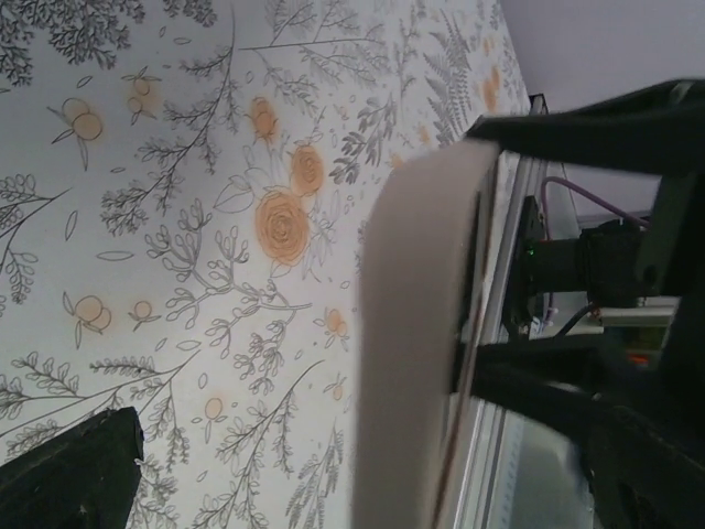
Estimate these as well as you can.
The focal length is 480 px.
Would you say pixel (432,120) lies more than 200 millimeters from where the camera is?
Yep

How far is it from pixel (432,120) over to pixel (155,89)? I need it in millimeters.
Going straight from pixel (432,120) to pixel (155,89) covers 269 millimeters.

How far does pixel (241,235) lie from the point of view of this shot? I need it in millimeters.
The camera sees pixel (241,235) at a depth of 228 millimeters.

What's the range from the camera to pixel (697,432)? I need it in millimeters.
Looking through the camera, pixel (697,432) is about 140 millimeters away.

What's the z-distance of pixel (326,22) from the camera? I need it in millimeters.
The image puts pixel (326,22) at a depth of 294 millimeters.

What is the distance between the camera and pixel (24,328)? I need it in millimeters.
Pixel (24,328) is at a depth of 151 millimeters.

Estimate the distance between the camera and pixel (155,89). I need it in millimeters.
Relative to the camera, pixel (155,89) sits at a depth of 195 millimeters.

